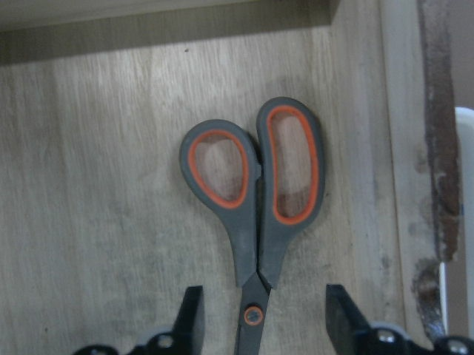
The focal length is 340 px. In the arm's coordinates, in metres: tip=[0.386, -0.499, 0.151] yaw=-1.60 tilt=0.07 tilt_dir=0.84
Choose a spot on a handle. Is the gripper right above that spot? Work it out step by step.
Handle: at (280, 228)
Where the gripper would land: (263, 280)
Error right in the image ≈ 0.009 m
Error up in the image ≈ 0.028 m
Image right, in the arm's axes = (cos(yaw), sin(yaw)) = (cos(-1.60), sin(-1.60)) = (-0.029, -1.000)
Image up, in the arm's axes = (-sin(yaw), cos(yaw)) = (1.000, -0.029)
Move = error right · image right + error up · image up = 0.009 · (-0.029, -1.000) + 0.028 · (1.000, -0.029) = (0.028, -0.010) m
Goal = tip + move = (0.386, -0.499) + (0.028, -0.010) = (0.414, -0.509) m
Distance to move = √(0.028² + (-0.010)²) = 0.030 m
Lined up (within 0.02 m)? 0.030 ≥ 0.02, so no
